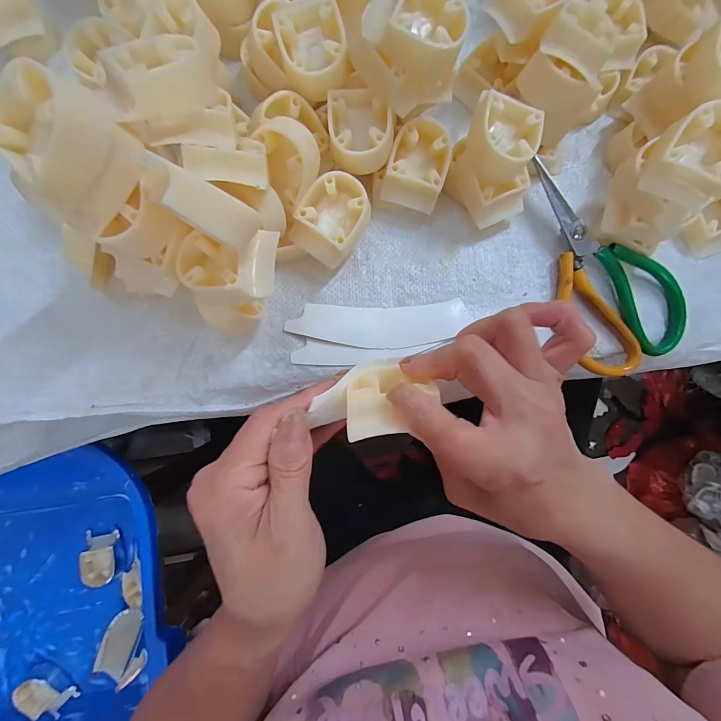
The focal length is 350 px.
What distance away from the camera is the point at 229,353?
275 millimetres

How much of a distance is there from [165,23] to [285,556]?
1.176 feet

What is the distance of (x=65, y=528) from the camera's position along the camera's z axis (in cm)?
49.5

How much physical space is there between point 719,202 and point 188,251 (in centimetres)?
43.2

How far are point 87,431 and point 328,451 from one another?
217 mm

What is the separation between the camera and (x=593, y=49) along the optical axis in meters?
0.24

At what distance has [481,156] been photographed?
9.84 inches

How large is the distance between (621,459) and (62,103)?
1273 millimetres

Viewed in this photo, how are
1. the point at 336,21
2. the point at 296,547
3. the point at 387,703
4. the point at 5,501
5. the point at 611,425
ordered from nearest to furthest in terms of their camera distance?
the point at 296,547
the point at 387,703
the point at 336,21
the point at 5,501
the point at 611,425

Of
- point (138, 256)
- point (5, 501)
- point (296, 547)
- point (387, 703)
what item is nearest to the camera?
point (296, 547)

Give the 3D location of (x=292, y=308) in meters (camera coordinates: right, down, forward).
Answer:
(-0.055, -0.042, 0.284)

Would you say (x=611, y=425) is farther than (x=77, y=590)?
Yes

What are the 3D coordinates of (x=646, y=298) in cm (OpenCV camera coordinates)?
(24.6, -5.3, 29.8)

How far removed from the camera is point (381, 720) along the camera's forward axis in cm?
16.7

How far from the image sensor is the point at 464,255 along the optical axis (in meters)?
0.29

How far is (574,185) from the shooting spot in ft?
1.01

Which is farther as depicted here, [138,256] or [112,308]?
[112,308]

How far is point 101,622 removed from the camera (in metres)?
0.48

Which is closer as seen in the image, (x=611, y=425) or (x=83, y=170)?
(x=83, y=170)

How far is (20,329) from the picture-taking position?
0.27m

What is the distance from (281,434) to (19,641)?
2.094 ft

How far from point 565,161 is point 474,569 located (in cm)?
34.9

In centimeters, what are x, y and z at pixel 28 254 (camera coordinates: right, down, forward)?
(-27.2, -8.7, 28.4)
